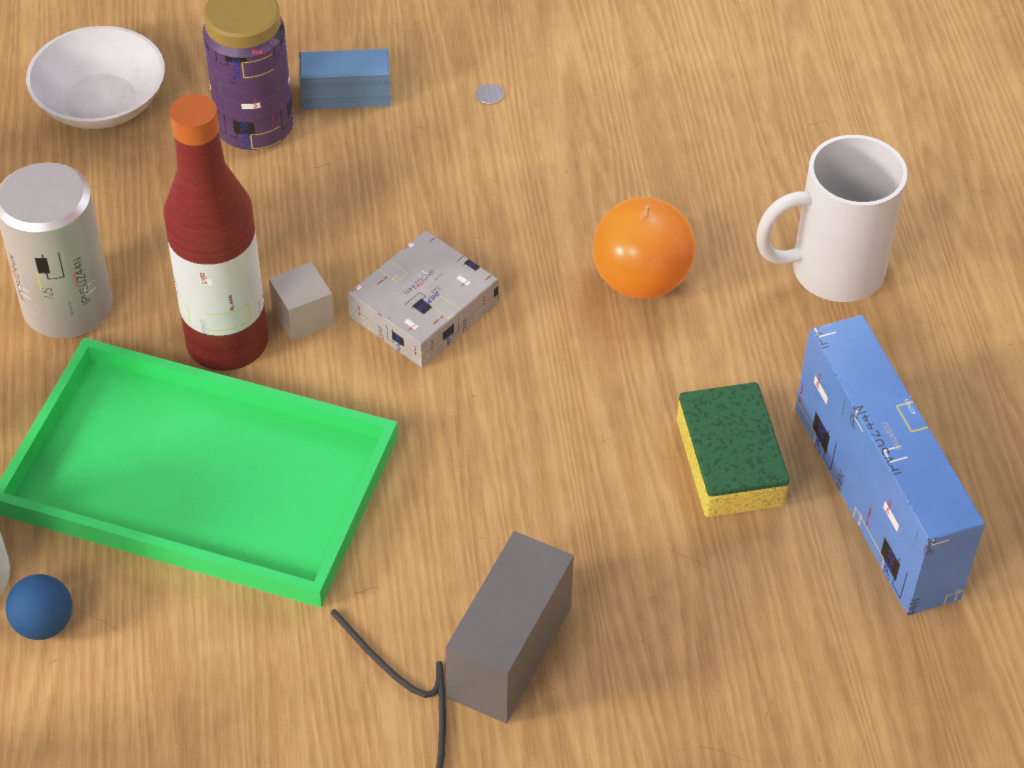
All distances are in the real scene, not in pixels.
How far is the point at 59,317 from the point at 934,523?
0.634 m

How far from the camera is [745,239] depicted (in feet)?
5.361

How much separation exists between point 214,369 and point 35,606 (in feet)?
0.811

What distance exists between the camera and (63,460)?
1495 millimetres

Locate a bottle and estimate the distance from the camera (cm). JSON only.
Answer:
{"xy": [213, 245], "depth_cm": 144.5}

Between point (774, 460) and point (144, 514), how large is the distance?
43.1cm

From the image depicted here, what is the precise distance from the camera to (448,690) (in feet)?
4.514

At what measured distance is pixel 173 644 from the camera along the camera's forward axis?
1407 mm

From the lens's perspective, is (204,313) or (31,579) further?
(204,313)

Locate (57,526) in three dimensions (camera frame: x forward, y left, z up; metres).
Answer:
(1.456, 0.307, -0.096)

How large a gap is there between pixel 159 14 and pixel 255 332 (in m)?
0.382

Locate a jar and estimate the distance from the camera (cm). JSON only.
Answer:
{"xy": [248, 71], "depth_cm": 161.4}

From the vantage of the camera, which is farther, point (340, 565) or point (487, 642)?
point (340, 565)

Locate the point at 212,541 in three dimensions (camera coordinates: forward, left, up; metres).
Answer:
(1.454, 0.202, -0.106)

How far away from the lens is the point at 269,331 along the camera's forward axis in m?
1.573

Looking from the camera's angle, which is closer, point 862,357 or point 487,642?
point 487,642

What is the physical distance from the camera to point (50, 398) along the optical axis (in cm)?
150.9

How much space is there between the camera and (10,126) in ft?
5.581

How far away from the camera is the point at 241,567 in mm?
1423
